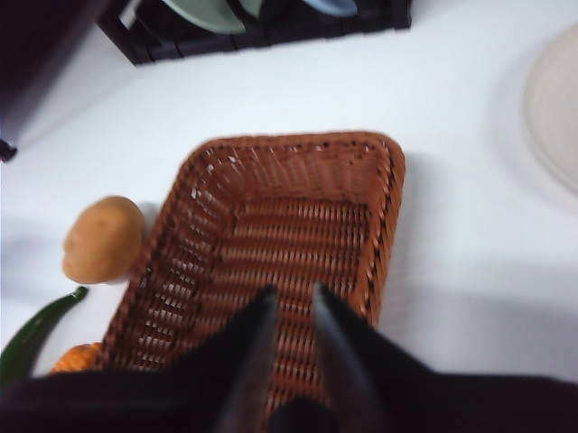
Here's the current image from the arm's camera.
Swiping the potato toward the gripper: left or right, from the camera's view?
Answer: right
To get the corn closer to the gripper, should someone slide it left or right in the camera image?
Answer: right
Pushing the potato leftward: does that bring it nearer the image centre?
Answer: no
After a horizontal flip (left swapped with right), which half of the image would the corn be in, left or right?
Answer: right
If this picture were rotated 90 degrees counterclockwise, which of the potato or the cucumber would be further left?
Answer: the potato
